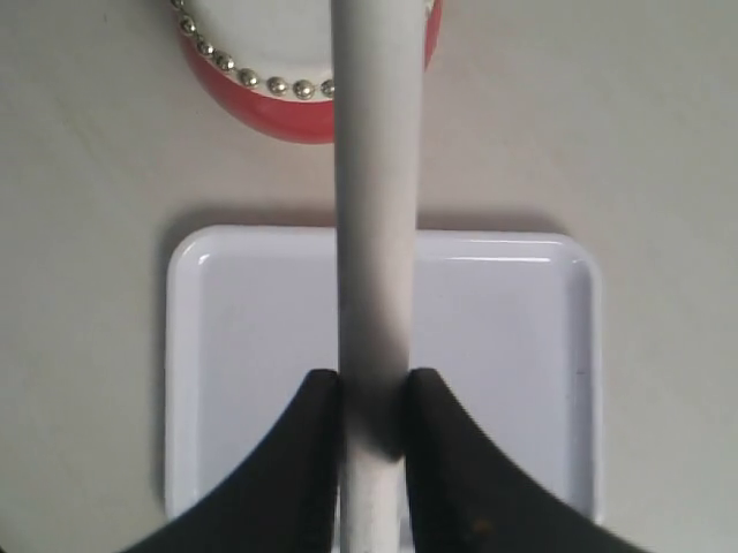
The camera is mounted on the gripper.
nearest to cam (the surface at (196, 43)|the surface at (492, 220)):
surface at (196, 43)
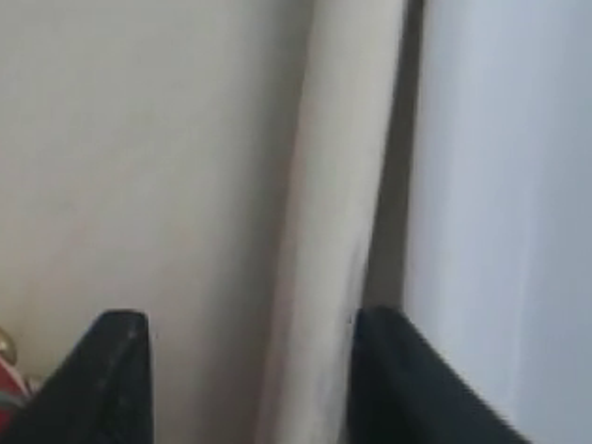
nearest to cam (the surface at (19, 164)|the surface at (508, 74)):
surface at (508, 74)
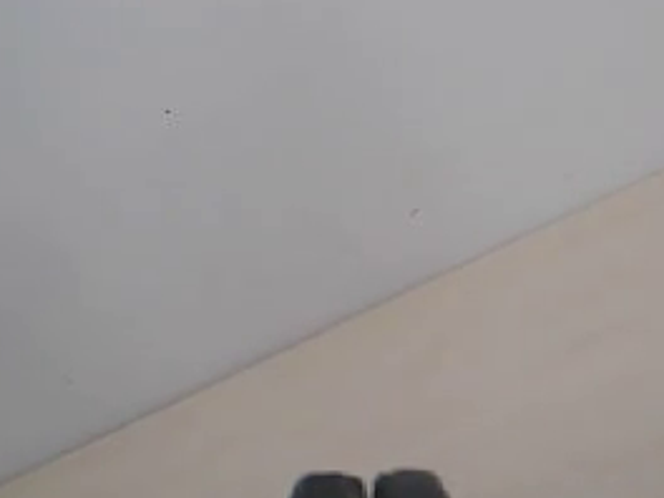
nearest to cam (the surface at (642, 345)|the surface at (562, 277)):
surface at (642, 345)
